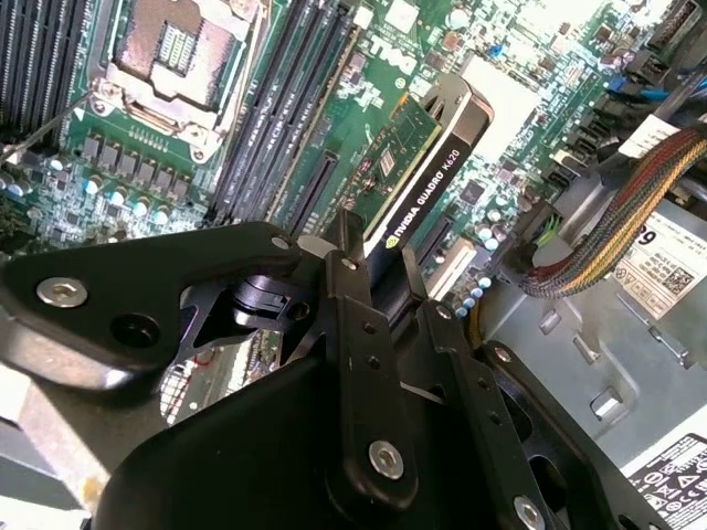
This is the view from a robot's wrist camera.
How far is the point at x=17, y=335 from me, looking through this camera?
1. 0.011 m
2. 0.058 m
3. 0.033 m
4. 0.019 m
2. 0.058 m

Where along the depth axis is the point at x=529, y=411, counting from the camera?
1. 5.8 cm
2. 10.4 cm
2. 10.4 cm

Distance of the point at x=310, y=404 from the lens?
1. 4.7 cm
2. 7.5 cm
2. 7.5 cm

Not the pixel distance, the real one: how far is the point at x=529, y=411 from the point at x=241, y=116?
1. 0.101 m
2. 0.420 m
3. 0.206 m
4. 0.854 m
3. 0.206 m

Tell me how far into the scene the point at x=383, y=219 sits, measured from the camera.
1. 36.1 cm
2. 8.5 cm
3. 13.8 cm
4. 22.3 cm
3. 13.8 cm

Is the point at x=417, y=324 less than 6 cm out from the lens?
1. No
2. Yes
1. No

